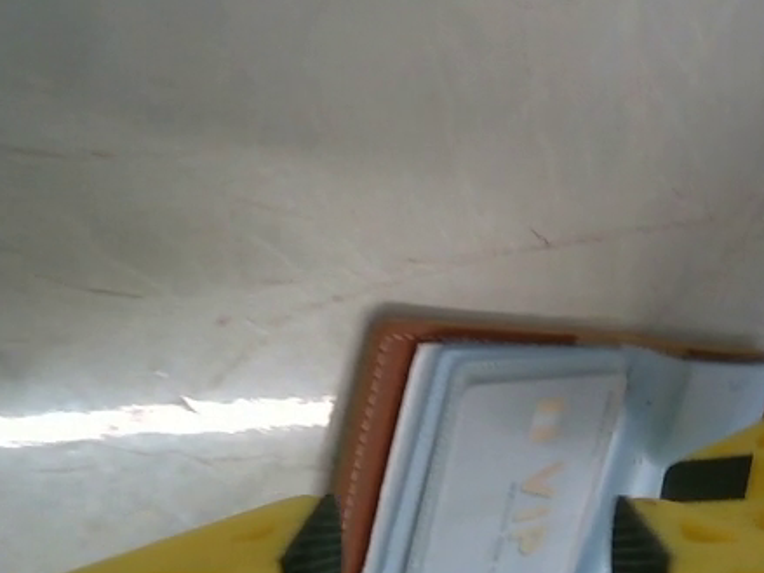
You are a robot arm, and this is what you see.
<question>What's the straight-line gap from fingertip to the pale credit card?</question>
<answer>76 millimetres</answer>
